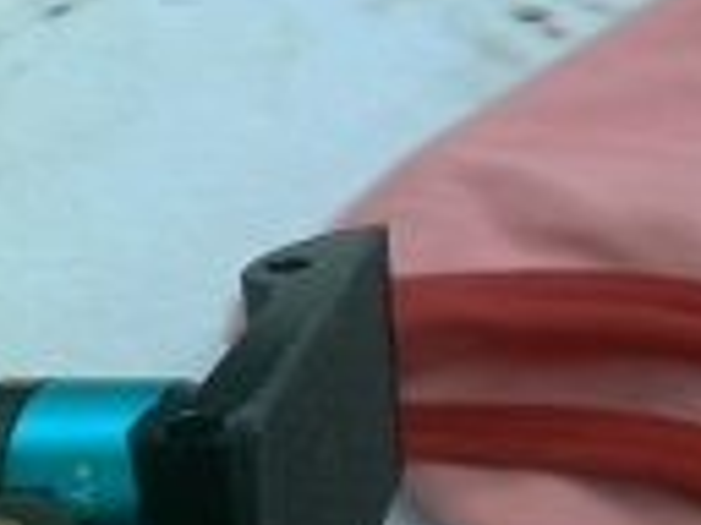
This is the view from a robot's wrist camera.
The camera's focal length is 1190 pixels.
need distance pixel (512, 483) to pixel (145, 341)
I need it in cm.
The distance separating pixel (512, 483) and pixel (145, 341) is roughly 6.0 cm.

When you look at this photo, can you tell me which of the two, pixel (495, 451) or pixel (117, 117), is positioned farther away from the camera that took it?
Of pixel (495, 451) and pixel (117, 117), the one with the larger depth is pixel (117, 117).

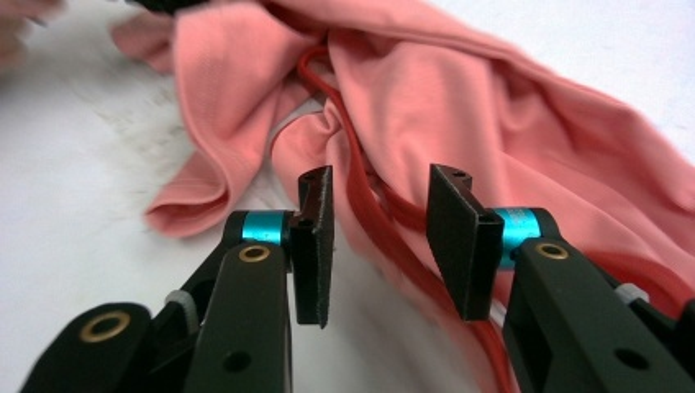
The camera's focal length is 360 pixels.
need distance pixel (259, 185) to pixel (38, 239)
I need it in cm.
The distance separating pixel (259, 185) and pixel (38, 239) is roughly 9.6 cm.

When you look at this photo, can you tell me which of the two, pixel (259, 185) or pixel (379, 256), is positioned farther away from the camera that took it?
Of pixel (259, 185) and pixel (379, 256), the one with the larger depth is pixel (259, 185).

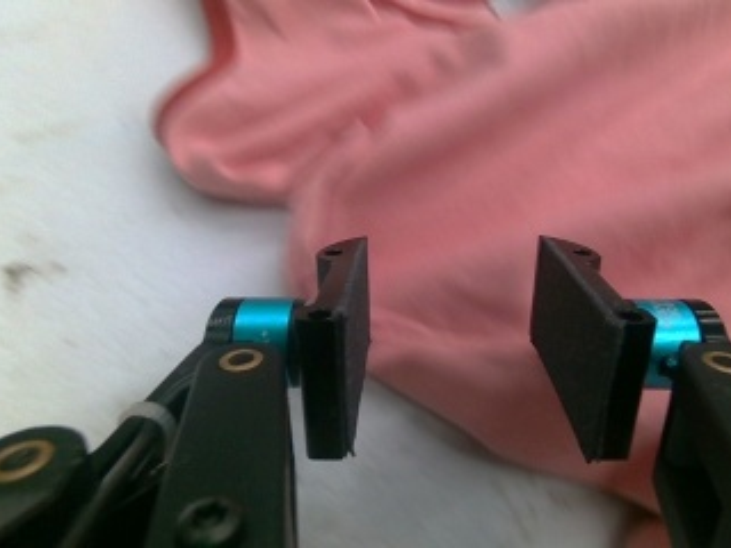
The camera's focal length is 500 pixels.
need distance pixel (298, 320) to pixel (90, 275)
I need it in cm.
The distance separating pixel (298, 320) and pixel (90, 275) is roughly 8.6 cm.

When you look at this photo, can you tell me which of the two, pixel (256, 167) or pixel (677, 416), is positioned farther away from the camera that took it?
Of pixel (256, 167) and pixel (677, 416), the one with the larger depth is pixel (256, 167).

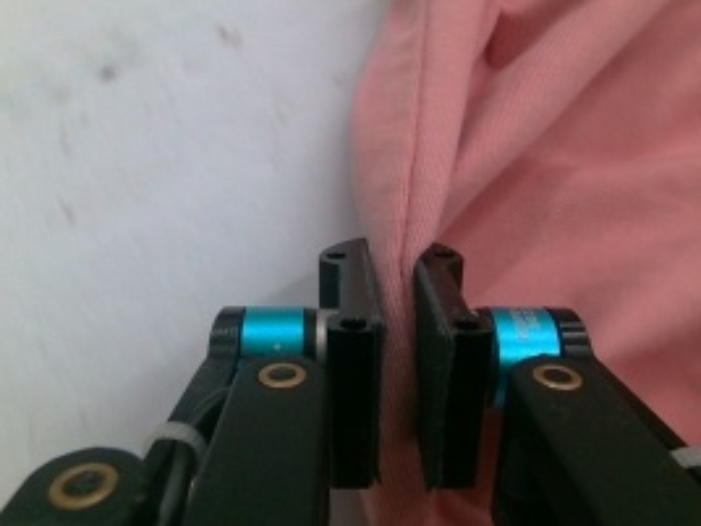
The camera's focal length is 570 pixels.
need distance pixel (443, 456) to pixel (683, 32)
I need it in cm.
The distance separating pixel (443, 456) and pixel (683, 32) is roughly 14.9 cm.

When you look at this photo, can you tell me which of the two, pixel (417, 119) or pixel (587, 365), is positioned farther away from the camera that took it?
Of pixel (417, 119) and pixel (587, 365), the one with the larger depth is pixel (417, 119).

